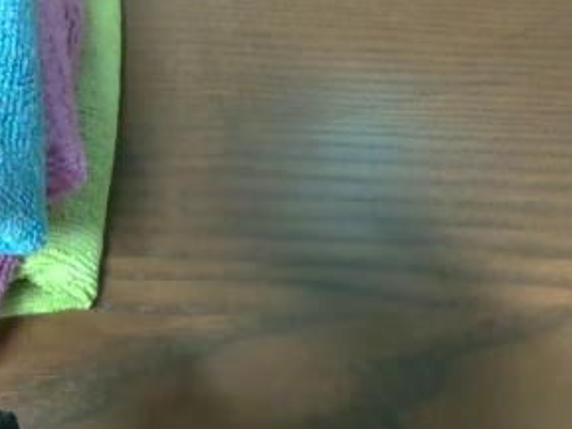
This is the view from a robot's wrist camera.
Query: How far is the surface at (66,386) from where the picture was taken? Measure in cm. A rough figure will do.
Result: 17 centimeters
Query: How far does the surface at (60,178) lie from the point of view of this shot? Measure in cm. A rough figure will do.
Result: 15 centimeters
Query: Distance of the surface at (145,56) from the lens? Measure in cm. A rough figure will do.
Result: 23 centimeters
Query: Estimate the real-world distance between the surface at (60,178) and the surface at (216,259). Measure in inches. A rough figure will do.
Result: 2 inches
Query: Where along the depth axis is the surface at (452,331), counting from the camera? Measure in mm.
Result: 185 millimeters
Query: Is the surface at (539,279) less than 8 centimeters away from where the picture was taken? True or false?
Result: false
